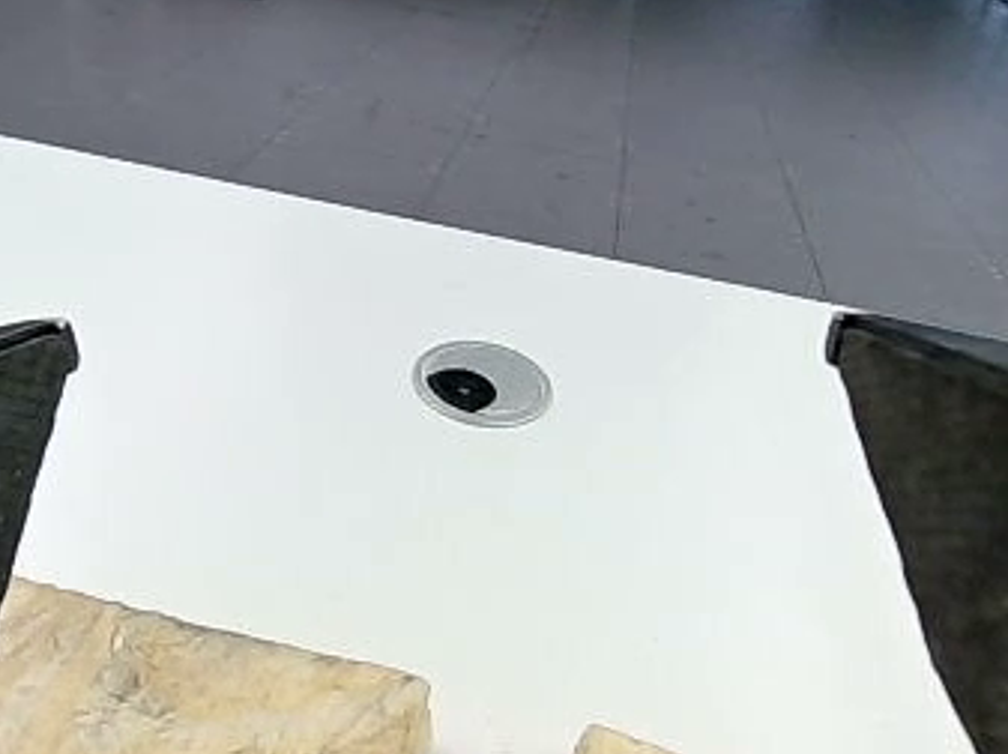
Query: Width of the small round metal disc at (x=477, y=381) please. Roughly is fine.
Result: Around 5 centimeters across.
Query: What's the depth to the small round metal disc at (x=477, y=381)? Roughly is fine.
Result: The camera is 37 centimeters from the small round metal disc at (x=477, y=381).
